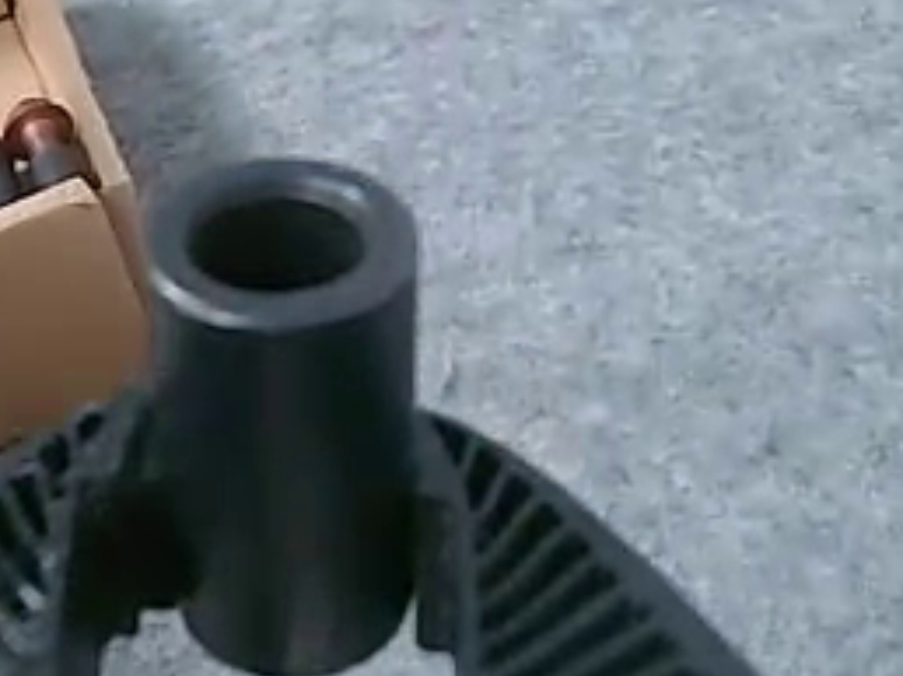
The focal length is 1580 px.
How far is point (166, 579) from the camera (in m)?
0.126
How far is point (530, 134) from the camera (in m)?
0.437
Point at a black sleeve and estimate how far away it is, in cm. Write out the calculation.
Location: (285, 394)
Opposite edges: (155, 416), (414, 420)
Size in the image = sqrt((414 - 155)^2 + (420 - 416)^2) = 259 px
Physical size: about 2.0 cm
Depth = focal length * physical size / size in the image = 1580 * 2.0 / 259 = 12.2 cm
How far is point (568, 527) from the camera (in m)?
0.112
